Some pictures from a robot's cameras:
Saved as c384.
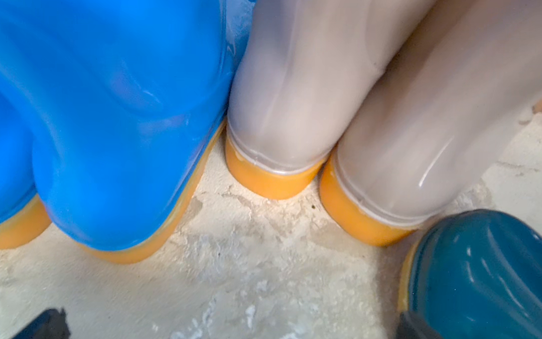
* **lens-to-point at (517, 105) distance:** 0.118 m
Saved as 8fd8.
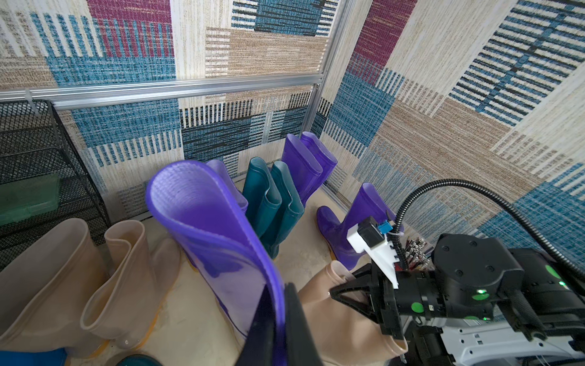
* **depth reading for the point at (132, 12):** 0.379 m
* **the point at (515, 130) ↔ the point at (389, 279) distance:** 0.531 m
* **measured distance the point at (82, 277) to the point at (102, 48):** 0.381 m
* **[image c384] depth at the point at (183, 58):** 0.102 m
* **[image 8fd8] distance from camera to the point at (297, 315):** 0.072 m
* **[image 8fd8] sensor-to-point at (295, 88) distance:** 0.810 m
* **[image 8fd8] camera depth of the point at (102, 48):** 0.382 m
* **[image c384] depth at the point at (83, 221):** 0.119 m
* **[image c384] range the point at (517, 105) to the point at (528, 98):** 0.004 m
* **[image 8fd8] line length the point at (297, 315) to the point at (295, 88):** 0.830 m
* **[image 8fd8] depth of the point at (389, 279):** 0.292 m
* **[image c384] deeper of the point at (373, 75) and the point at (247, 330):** the point at (247, 330)
